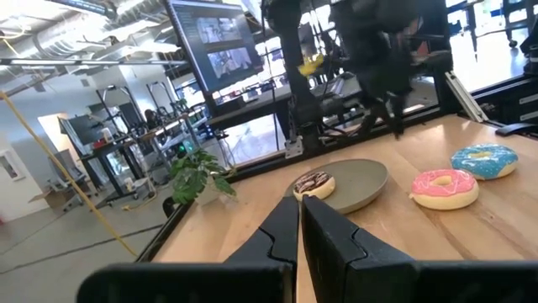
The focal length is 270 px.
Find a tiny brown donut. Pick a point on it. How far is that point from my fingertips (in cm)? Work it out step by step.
Where the fingertips would meet: pixel (296, 201), depth ~ 11.0 cm
Tiny brown donut: pixel (316, 183), depth ~ 52.2 cm
Ahead = object depth - fingertip depth = 52.2 - 11.0 = 41.2 cm
Right of the fingertips ~ 7.6 cm
Down from the fingertips ~ 3.8 cm
Straight-line distance = sqrt(ahead**2 + right**2 + down**2) = sqrt(41.2**2 + 7.6**2 + 3.8**2) = 42.1 cm
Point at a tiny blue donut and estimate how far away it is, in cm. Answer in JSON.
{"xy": [488, 160], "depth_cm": 39.7}
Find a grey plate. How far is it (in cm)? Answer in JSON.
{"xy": [359, 173], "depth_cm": 53.5}
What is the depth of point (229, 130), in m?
1.445
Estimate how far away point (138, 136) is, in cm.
361.3
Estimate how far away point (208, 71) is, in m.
1.193
